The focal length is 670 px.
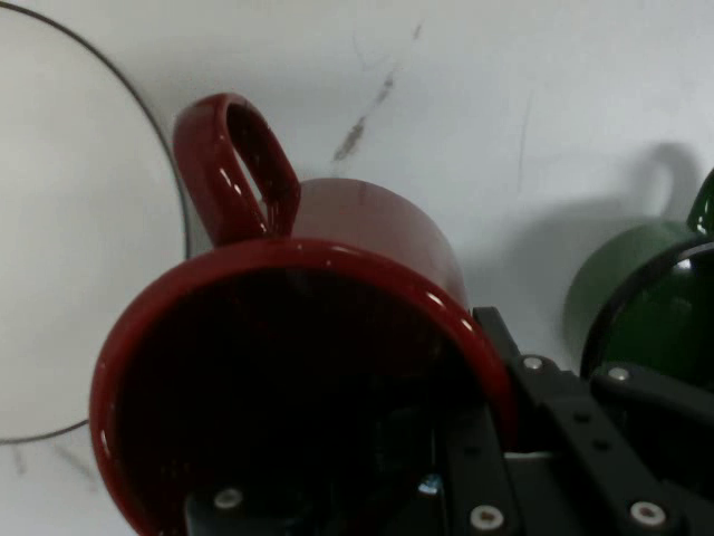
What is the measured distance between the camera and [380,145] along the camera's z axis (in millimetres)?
280

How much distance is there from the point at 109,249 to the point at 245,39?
10.5cm

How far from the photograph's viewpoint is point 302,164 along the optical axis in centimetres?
28.5

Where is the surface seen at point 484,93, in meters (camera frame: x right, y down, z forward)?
(0.051, -0.070, 0.273)

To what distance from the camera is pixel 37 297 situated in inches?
11.72

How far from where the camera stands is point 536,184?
10.87 inches

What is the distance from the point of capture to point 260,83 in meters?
0.282

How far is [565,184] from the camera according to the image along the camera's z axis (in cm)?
27.5

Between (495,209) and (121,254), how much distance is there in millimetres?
159

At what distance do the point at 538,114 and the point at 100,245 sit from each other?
19.0 centimetres

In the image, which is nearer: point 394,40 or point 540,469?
point 540,469

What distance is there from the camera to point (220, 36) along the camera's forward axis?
0.921ft

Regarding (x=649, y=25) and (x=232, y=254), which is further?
(x=649, y=25)

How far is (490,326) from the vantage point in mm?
174

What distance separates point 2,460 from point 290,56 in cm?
23.1

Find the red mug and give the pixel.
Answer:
[301, 369]

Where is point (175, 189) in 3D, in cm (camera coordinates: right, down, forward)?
(-7.6, -3.3, 28.4)
